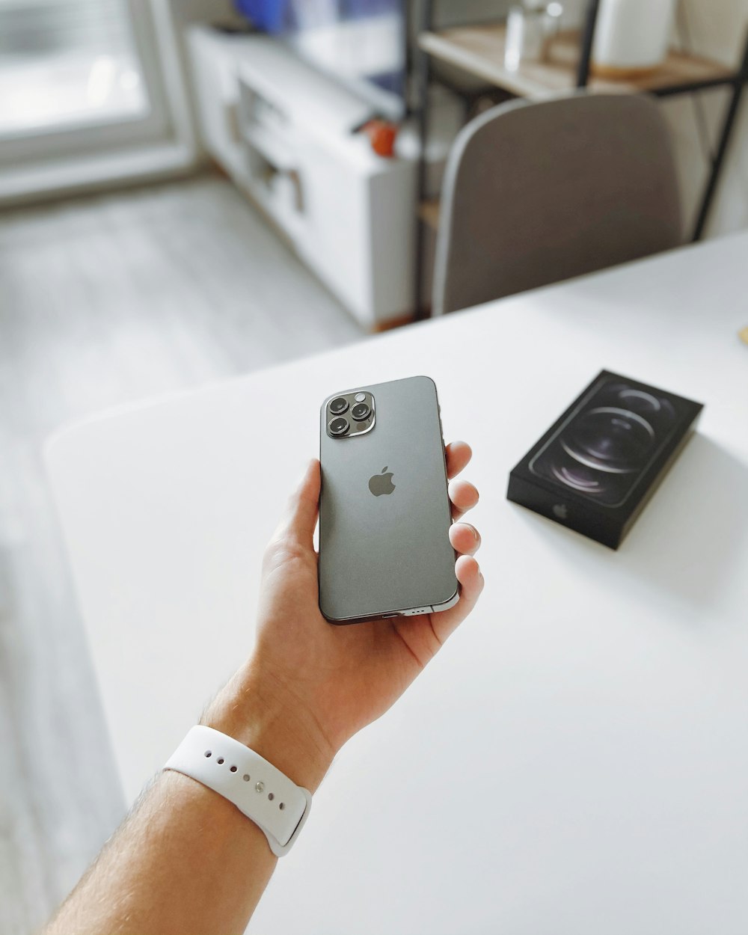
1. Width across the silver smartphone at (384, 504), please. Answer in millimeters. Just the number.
80
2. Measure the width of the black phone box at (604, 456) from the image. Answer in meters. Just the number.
0.085
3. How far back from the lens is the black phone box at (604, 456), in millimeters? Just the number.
708
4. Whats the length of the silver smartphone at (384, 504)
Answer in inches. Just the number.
5.7
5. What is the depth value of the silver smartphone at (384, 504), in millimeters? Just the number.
644
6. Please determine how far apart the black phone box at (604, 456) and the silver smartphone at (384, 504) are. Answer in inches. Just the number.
6.6
